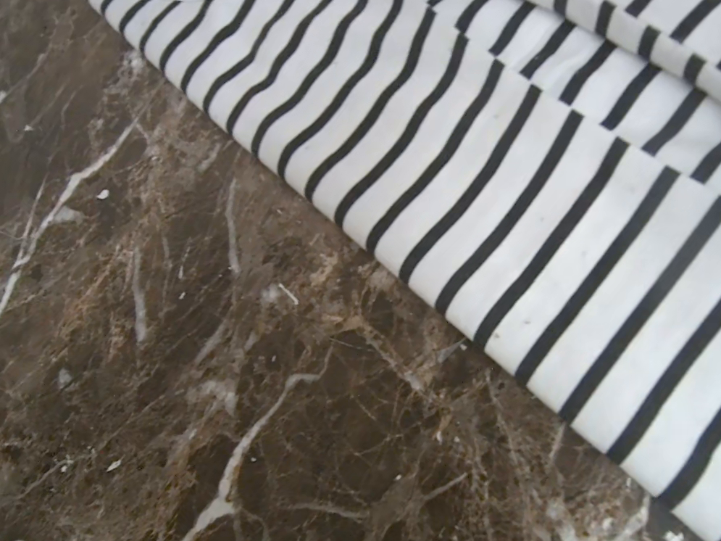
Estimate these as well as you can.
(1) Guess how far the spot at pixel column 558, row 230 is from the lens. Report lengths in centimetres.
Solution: 16.4
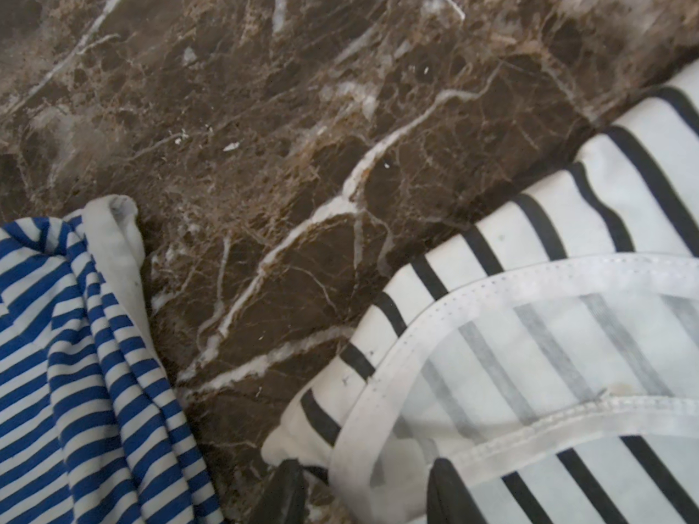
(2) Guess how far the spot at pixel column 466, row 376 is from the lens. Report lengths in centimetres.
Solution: 11.0
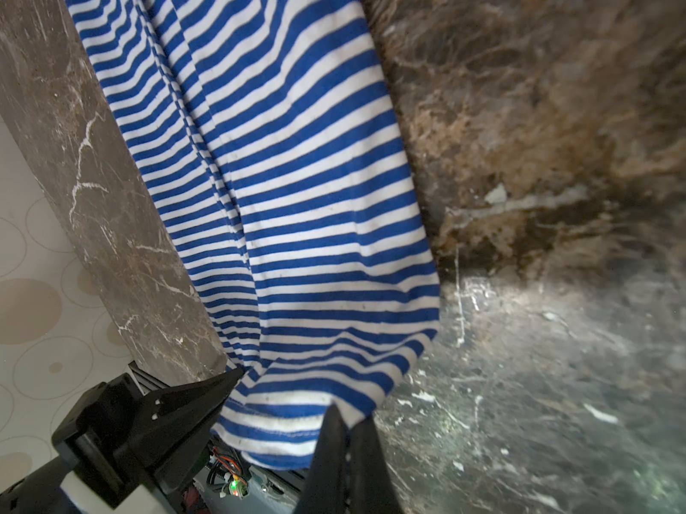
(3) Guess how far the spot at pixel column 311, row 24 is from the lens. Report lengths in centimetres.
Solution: 10.2
